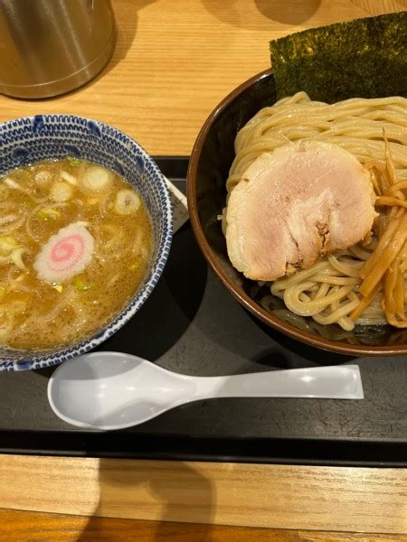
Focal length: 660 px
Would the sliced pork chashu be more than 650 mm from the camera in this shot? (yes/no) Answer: no
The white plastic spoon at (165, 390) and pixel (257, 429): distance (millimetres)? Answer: 51
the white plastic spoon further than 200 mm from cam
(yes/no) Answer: yes
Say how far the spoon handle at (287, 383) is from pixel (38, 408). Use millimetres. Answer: 131
